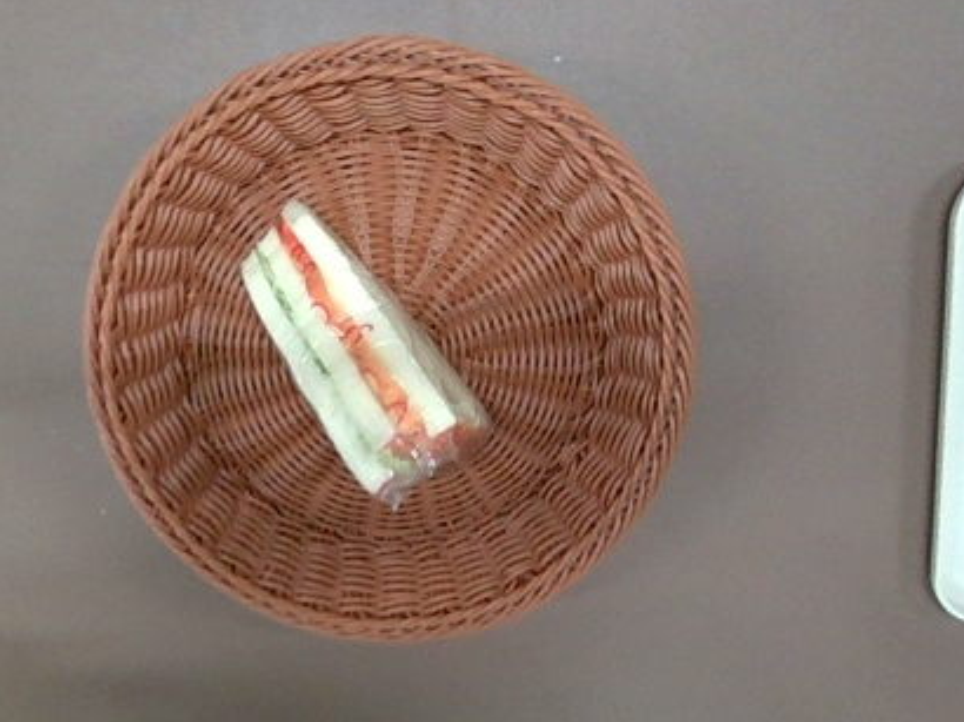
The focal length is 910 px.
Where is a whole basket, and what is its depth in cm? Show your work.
Location: (473, 184)
Edge pixels: (88, 339), (692, 339)
Size in the image = 692 − 88 = 604 px
True size ≈ 28.8 cm
Depth = focal length × true size ÷ size in the image = 910 × 28.8 ÷ 604 = 43.4 cm
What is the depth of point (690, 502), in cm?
51.9
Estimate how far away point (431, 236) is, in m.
0.453
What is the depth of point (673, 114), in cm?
45.2
